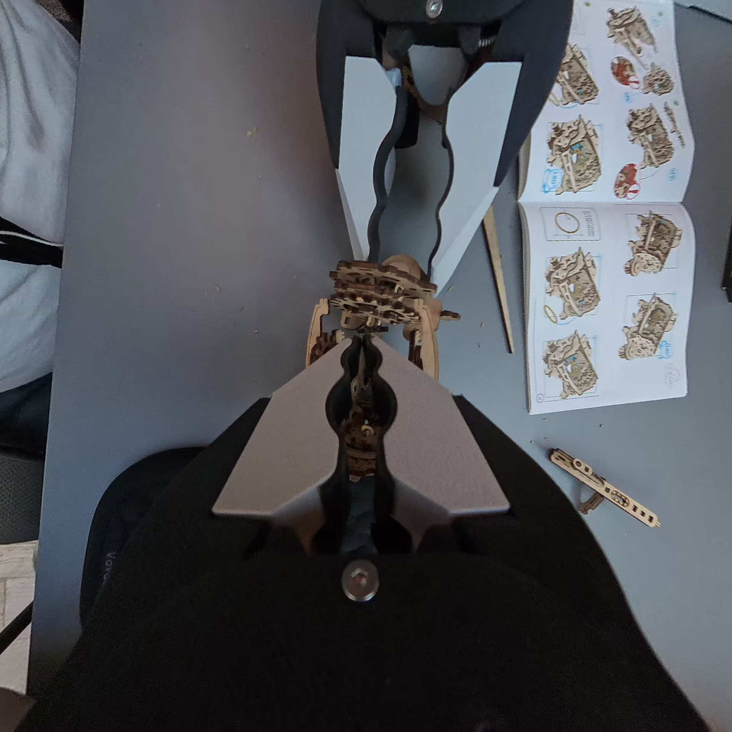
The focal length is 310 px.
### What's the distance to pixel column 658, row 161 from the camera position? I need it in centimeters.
Pixel column 658, row 161 sits about 22.5 centimeters away.

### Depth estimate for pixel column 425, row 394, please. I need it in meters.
About 0.097 meters.

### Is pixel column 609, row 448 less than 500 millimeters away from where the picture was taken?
Yes

